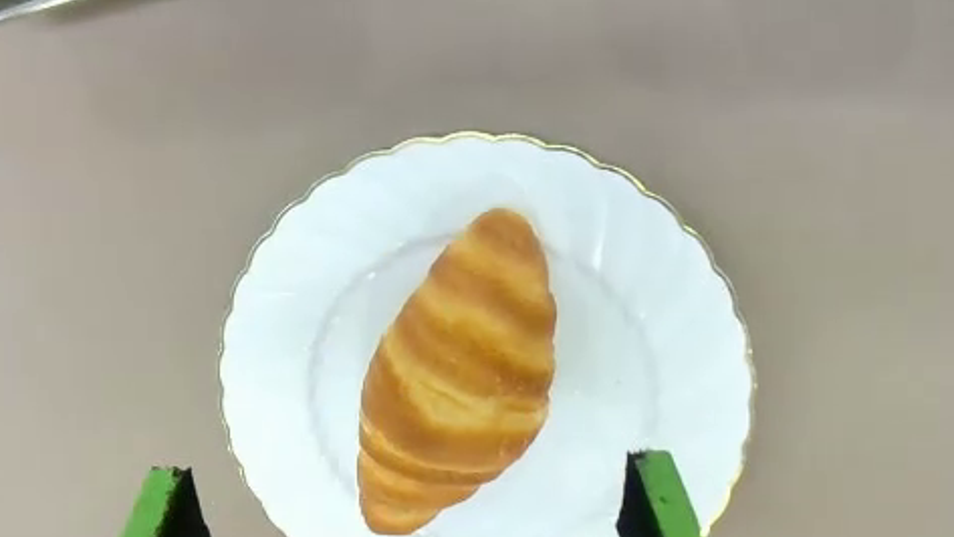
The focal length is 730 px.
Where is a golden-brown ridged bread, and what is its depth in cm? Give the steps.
Pixel: (460, 370)
Edge pixels: (388, 332), (536, 434)
Size in pixels = √((536 - 388)² + (434 - 332)²) = 180 px
Physical size ≈ 6.6 cm
Distance = focal length × physical size / size in pixels = 730 × 6.6 / 180 = 26.8 cm
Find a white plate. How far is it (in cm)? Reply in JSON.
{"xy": [654, 344], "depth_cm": 26.6}
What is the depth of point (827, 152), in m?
0.239
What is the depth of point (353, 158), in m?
0.281
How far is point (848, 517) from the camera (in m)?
0.281
